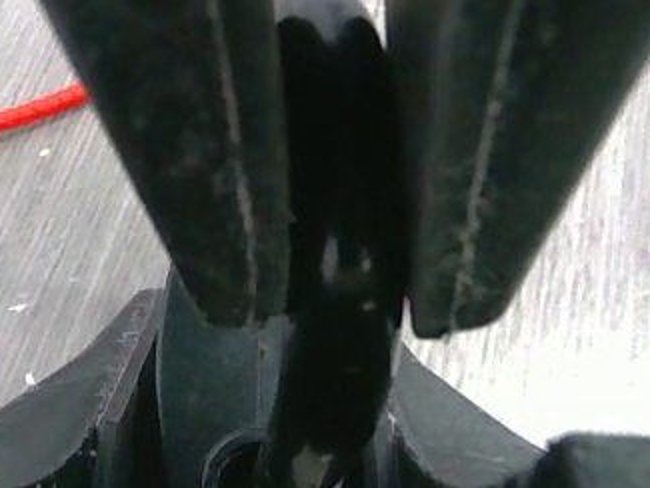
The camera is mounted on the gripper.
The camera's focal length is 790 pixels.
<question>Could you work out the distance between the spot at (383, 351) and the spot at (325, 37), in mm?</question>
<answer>25 mm</answer>
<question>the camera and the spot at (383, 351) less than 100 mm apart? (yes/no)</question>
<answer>yes</answer>
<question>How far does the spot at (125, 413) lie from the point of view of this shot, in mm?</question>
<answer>94 mm</answer>
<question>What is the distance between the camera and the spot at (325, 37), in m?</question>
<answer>0.058 m</answer>
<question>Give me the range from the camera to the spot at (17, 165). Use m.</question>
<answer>0.205 m</answer>
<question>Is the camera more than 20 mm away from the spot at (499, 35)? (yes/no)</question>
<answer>yes</answer>
